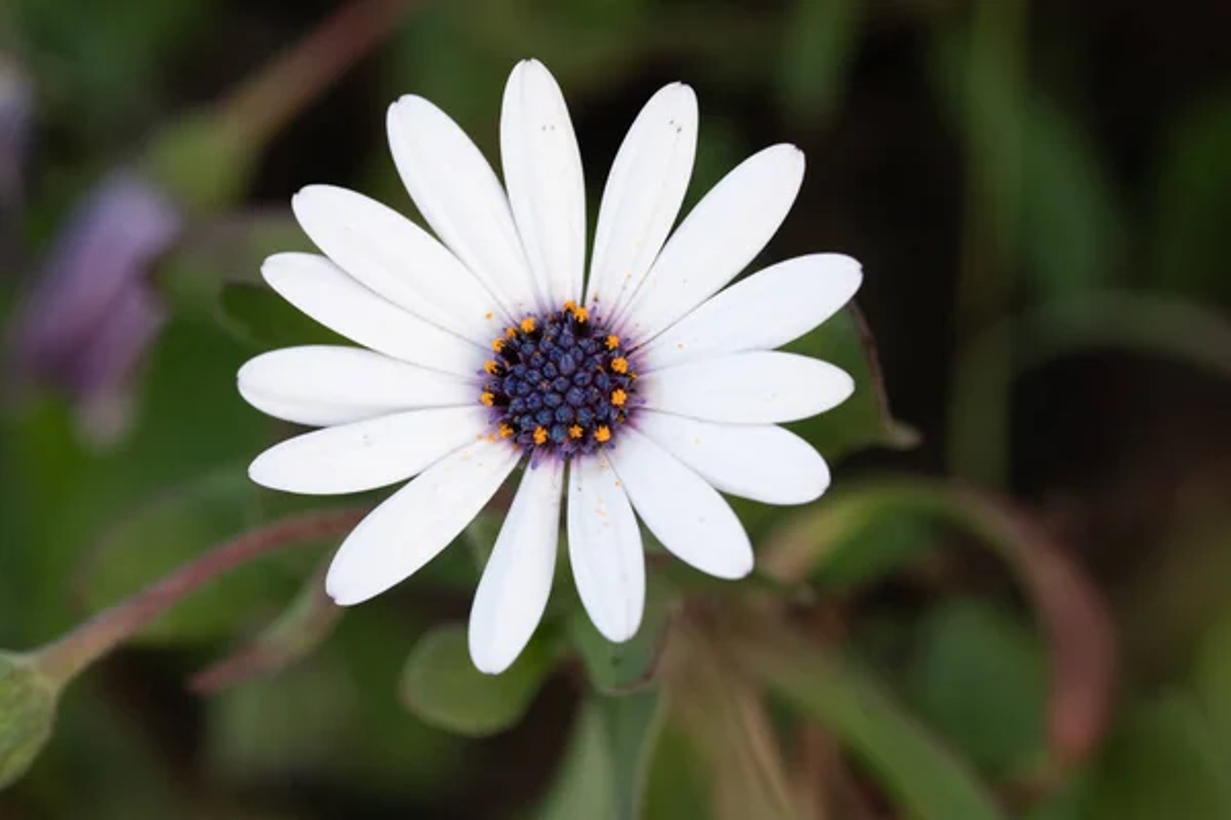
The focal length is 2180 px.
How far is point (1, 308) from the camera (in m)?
0.334
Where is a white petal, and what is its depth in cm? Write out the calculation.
Pixel: (544, 181)
Edges: (526, 60), (561, 304)
Size in the image = √((561 - 526)² + (304 - 60)²) = 246 px
Real size ≈ 2.3 cm
Depth = focal length · real size / size in the image = 2180 · 2.3 / 246 = 20.4 cm
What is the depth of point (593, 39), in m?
0.315
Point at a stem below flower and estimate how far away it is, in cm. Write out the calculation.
Pixel: (177, 589)
Edges: (37, 667), (366, 511)
Size in the image = √((366 - 37)² + (667 - 511)²) = 364 px
Real size ≈ 3.5 cm
Depth = focal length · real size / size in the image = 2180 · 3.5 / 364 = 21.0 cm
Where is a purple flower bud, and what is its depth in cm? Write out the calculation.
Pixel: (97, 296)
Edges: (66, 392), (138, 175)
Size in the image = √((138 - 66)² + (392 - 175)²) = 229 px
Real size ≈ 3.0 cm
Depth = focal length · real size / size in the image = 2180 · 3.0 / 229 = 28.6 cm
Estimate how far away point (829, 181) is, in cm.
32.5
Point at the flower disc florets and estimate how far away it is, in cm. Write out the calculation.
Pixel: (559, 384)
Edges: (485, 384), (634, 382)
Size in the image = √((634 - 485)² + (384 - 382)²) = 149 px
Real size ≈ 1.5 cm
Depth = focal length · real size / size in the image = 2180 · 1.5 / 149 = 21.9 cm
